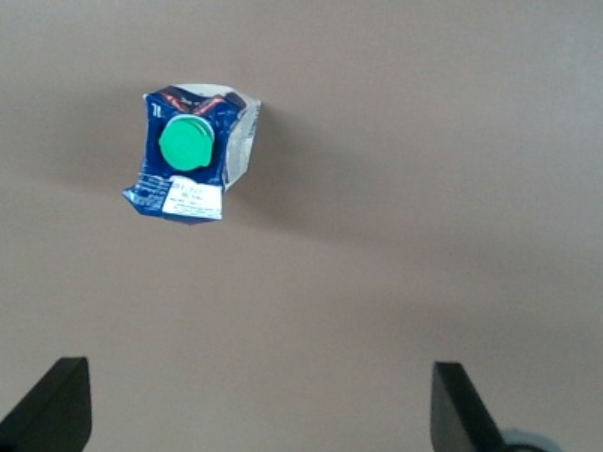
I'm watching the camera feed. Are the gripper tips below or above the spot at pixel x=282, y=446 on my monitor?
Above
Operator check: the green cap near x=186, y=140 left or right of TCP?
Left
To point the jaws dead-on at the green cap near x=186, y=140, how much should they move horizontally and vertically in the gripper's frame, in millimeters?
Left 62 mm, then up 51 mm
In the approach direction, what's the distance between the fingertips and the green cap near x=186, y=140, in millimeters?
209 mm
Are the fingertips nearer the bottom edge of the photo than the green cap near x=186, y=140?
Yes
